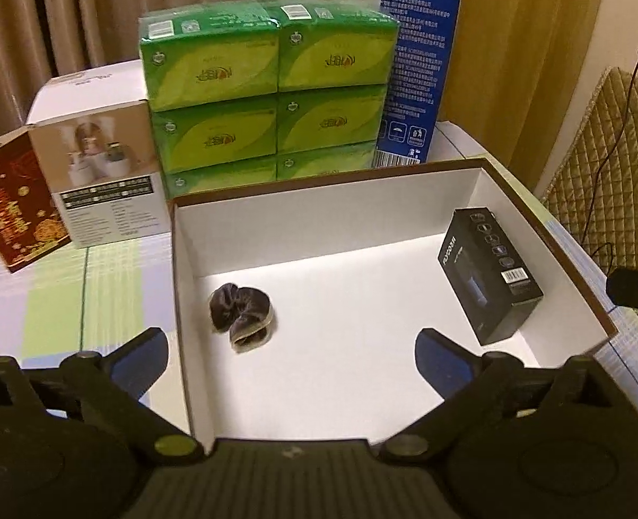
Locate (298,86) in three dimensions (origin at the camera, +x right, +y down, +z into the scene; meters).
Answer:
(-0.019, -0.178, 0.381)

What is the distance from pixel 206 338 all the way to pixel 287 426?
11.3 centimetres

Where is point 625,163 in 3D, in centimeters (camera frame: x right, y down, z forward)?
(70.9, -20.4, 68.5)

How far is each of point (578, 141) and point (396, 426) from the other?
0.852 meters

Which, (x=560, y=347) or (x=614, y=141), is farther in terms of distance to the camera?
(x=614, y=141)

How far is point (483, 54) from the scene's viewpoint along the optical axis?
611 mm

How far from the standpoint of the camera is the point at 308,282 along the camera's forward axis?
1.395 feet

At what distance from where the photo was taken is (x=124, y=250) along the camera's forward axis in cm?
43.4

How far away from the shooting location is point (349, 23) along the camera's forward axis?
34.2 cm

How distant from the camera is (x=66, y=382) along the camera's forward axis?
76mm

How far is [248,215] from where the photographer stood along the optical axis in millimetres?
372

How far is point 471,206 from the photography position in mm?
454

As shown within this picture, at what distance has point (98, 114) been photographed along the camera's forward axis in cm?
31.6

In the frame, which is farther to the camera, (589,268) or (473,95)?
(473,95)

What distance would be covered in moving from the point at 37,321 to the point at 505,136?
3.096 ft

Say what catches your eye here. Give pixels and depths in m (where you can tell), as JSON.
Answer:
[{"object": "black product box", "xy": [488, 281], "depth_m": 0.359}, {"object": "quilted chair", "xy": [634, 164]}, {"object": "white open box", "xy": [300, 201], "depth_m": 0.378}, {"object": "red box", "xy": [11, 212], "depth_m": 0.338}, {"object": "white appliance box", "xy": [104, 175], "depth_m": 0.368}, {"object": "blue milk carton", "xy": [417, 63], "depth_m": 0.417}]

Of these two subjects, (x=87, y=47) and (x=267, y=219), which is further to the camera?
(x=87, y=47)

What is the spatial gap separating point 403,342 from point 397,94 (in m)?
0.295
